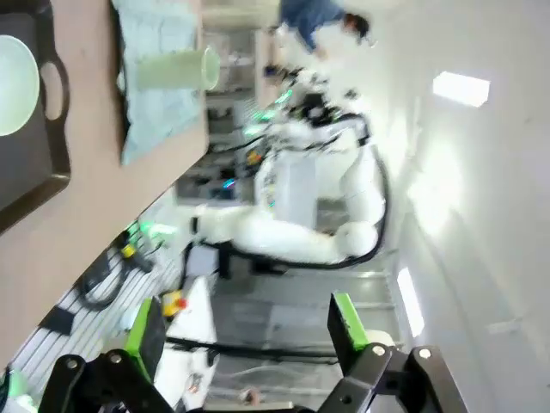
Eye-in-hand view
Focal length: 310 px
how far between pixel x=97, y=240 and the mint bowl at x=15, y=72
13.6 inches.
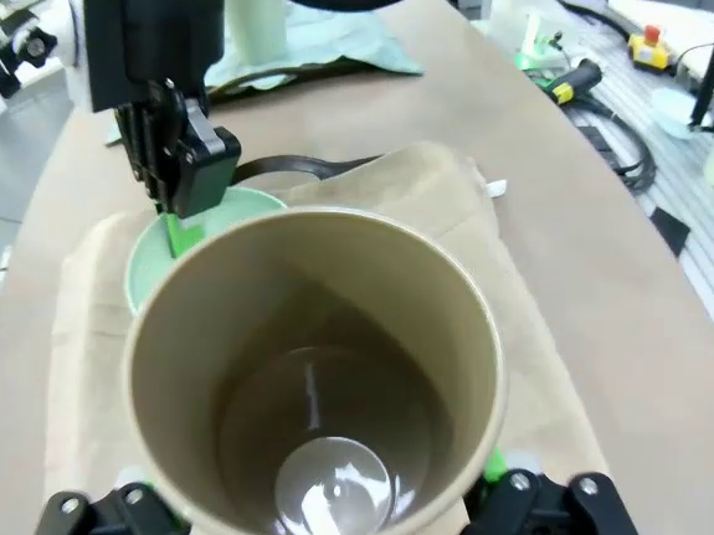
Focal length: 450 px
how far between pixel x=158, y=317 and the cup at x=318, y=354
3.0 inches.
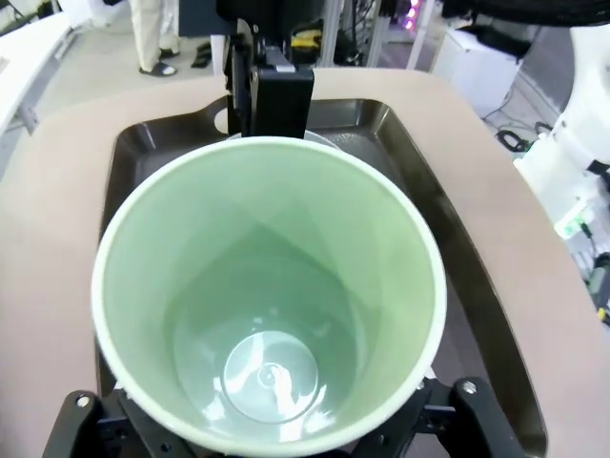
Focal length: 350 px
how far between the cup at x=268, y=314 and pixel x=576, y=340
11.7 inches.
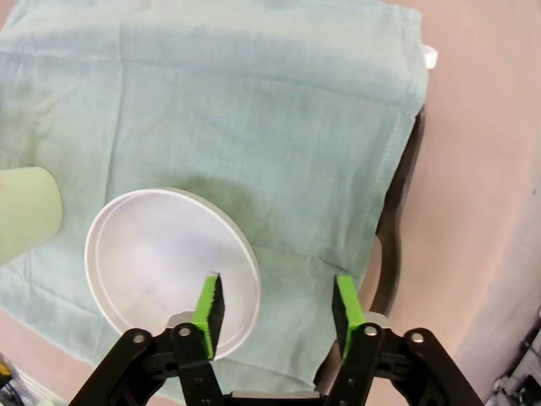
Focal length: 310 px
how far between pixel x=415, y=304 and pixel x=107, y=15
12.7 inches.
